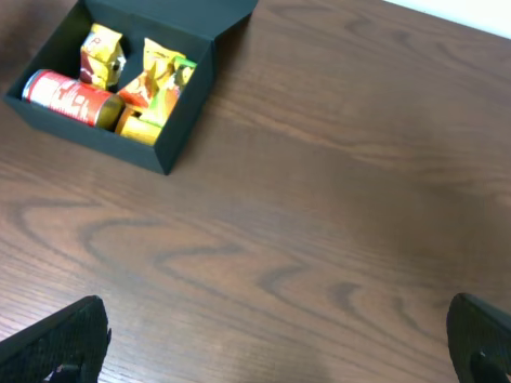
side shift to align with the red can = Left by 24.8 cm
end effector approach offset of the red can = 36.5 cm
